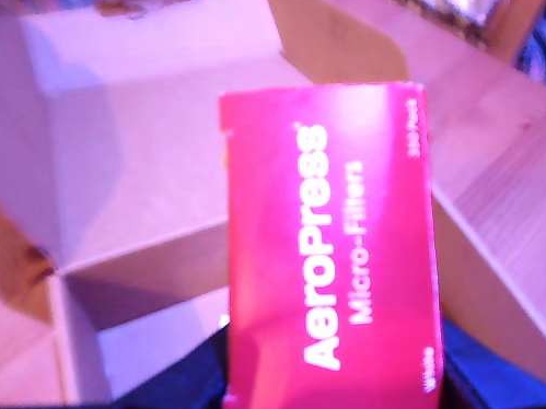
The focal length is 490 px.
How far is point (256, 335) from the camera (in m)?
0.078
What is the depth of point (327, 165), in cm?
8.3
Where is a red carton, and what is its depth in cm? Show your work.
Location: (336, 355)
Edges: (230, 268), (434, 261)
Size in pixels = √((434 - 230)² + (268 - 261)²) = 204 px
Real size ≈ 3.4 cm
Distance = focal length · real size / size in pixels = 490 · 3.4 / 204 = 8.2 cm
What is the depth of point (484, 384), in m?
0.082
